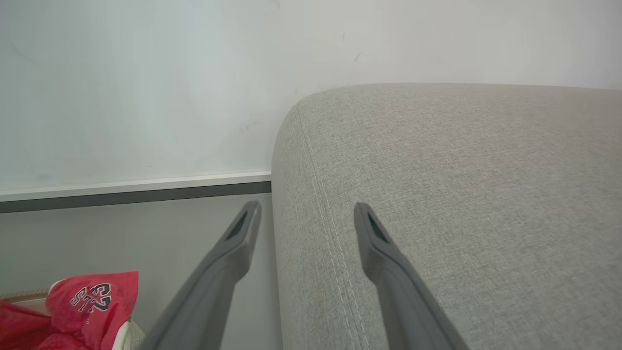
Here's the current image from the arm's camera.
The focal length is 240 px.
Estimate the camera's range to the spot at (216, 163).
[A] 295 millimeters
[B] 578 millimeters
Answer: B
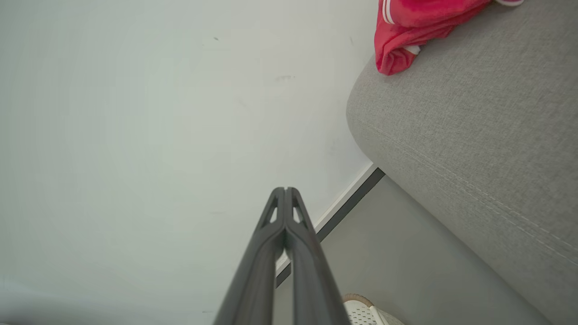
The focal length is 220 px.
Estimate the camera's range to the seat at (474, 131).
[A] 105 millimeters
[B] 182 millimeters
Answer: B
